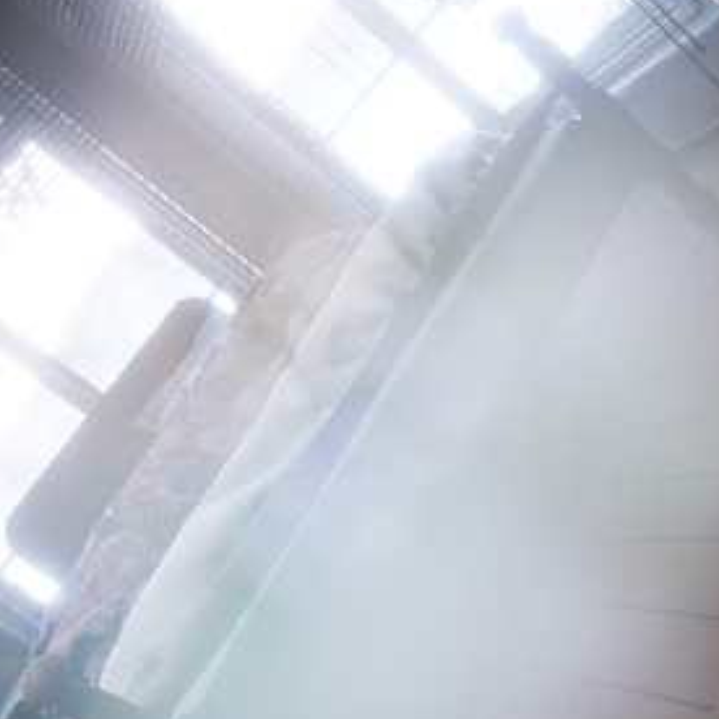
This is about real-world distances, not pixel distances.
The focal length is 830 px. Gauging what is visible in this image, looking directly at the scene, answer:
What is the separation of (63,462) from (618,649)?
2713 mm

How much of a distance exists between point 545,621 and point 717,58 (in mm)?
1700

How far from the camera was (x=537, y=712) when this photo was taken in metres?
1.49

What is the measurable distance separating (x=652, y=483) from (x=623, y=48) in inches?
59.2

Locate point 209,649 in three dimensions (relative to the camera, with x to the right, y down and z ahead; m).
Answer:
(-0.28, 0.54, 1.52)

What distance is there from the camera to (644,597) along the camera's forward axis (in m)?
1.47

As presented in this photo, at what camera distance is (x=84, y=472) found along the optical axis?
11.7ft

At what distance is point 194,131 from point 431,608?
2933mm

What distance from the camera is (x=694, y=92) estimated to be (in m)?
2.55

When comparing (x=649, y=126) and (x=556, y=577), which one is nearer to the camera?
(x=556, y=577)

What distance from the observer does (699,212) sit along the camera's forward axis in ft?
6.75

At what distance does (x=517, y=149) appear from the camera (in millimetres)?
1857

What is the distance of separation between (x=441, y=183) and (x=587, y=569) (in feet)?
3.07

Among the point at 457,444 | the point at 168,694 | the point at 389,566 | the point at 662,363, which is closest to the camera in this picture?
the point at 168,694

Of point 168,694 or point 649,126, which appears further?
point 649,126

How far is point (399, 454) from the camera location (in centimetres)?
163

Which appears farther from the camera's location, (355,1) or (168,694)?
(355,1)

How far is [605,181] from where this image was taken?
1.99 metres

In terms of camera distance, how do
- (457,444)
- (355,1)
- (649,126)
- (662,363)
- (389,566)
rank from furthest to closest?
(355,1), (649,126), (662,363), (457,444), (389,566)

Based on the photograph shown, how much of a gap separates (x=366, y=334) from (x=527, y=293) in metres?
0.36

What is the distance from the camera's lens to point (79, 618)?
6.82ft

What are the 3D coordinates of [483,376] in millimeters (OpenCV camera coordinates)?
(255, 38, 1746)

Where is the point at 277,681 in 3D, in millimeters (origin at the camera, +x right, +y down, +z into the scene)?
(-147, 569, 1450)
